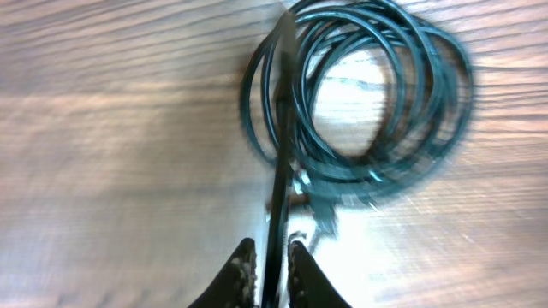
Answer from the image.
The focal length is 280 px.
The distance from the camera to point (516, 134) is 187 mm.
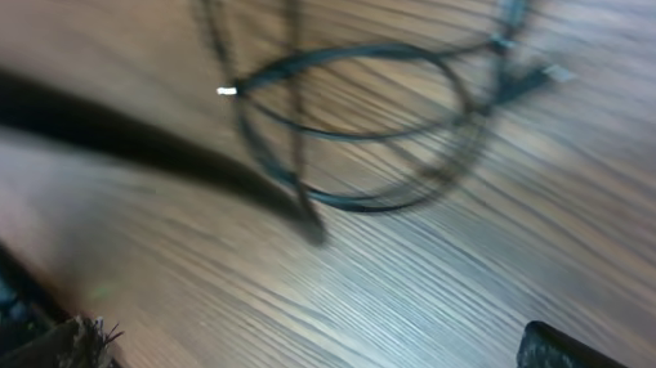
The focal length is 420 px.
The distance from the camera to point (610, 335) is 199 mm.
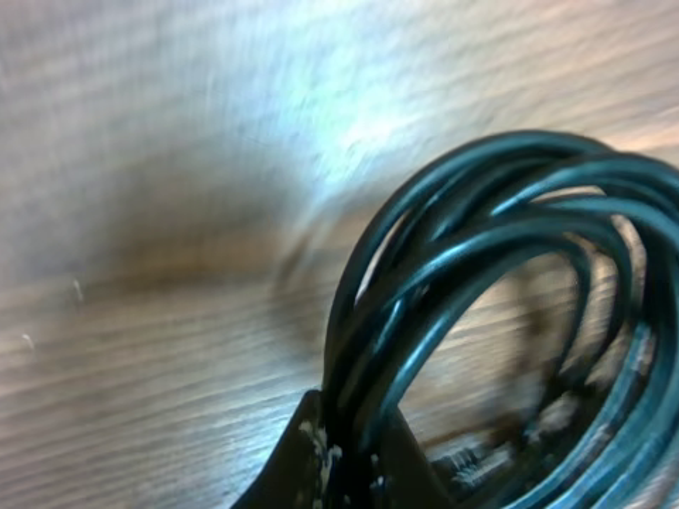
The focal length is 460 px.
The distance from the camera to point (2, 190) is 127 mm.
